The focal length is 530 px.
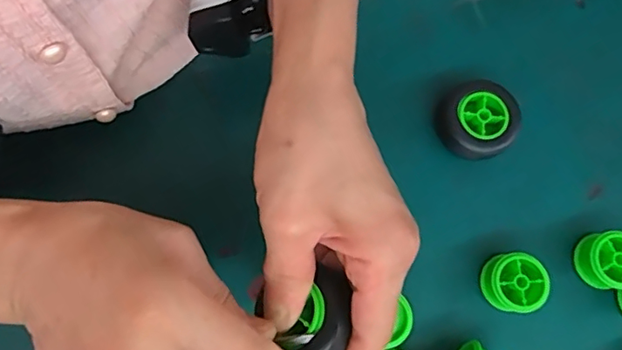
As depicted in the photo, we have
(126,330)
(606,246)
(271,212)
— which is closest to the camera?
(126,330)

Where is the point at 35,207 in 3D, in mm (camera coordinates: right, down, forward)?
(-124, 14, 235)

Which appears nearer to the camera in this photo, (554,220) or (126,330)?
(126,330)

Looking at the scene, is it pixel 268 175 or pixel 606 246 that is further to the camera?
pixel 606 246

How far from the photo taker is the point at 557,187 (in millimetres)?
360

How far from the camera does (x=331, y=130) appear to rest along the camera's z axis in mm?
217

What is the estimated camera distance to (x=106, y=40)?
271 millimetres

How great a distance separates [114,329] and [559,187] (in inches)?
11.44

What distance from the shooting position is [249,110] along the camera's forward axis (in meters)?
0.365

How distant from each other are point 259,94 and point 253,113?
13mm

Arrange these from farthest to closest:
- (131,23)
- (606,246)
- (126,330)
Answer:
(606,246) → (131,23) → (126,330)

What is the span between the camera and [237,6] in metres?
0.279

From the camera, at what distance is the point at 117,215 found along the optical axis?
0.233 metres

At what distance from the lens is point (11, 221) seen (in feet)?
0.757

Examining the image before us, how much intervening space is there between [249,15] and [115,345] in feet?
0.594

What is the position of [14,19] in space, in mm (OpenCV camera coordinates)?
(-119, -62, 207)

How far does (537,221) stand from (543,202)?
0.044ft

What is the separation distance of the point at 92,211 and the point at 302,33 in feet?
0.397

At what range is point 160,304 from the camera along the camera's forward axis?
19.8 cm

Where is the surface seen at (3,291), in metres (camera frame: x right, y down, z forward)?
(-0.135, 0.051, 0.230)

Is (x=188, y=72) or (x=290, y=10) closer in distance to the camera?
(x=290, y=10)

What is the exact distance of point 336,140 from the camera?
0.216m

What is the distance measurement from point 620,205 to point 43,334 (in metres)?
0.348
